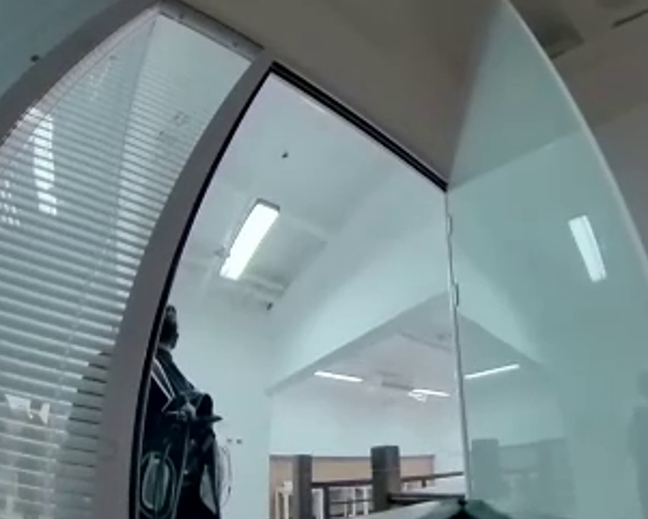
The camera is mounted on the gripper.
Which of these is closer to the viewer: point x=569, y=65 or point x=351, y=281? point x=569, y=65
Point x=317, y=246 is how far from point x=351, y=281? 1.01m
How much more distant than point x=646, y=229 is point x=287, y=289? 3.73m
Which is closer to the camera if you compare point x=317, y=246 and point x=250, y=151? point x=250, y=151
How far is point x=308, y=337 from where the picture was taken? 3.46m
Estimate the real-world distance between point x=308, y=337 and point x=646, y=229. 3.14m
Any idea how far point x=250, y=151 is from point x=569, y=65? 2.59m
